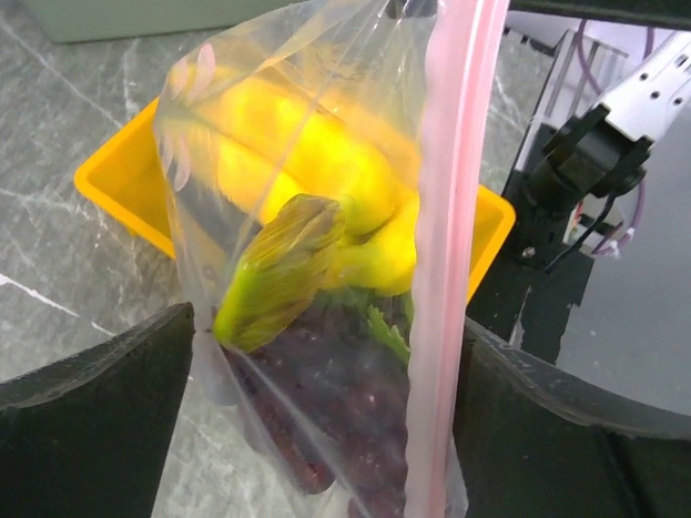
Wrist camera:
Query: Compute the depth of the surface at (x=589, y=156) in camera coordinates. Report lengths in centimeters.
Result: It's 44.9 cm away.
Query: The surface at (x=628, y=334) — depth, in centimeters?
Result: About 53.3 cm.
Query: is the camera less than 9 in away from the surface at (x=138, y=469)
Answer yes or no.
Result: Yes
